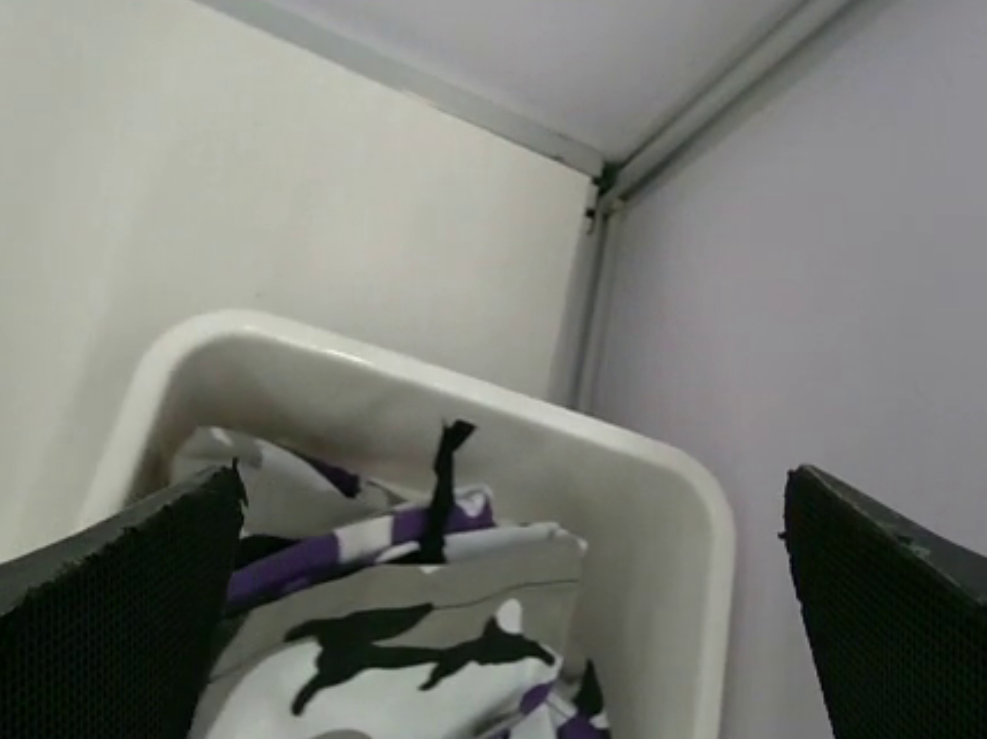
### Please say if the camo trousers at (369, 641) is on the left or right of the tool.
Left

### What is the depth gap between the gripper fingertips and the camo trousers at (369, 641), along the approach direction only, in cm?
4.5 centimeters

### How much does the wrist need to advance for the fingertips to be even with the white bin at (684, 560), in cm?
12.9 centimeters

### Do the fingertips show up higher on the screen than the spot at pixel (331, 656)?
Yes

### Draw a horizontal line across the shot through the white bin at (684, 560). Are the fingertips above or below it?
Above

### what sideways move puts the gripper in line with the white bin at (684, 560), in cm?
Right by 8.0 centimeters

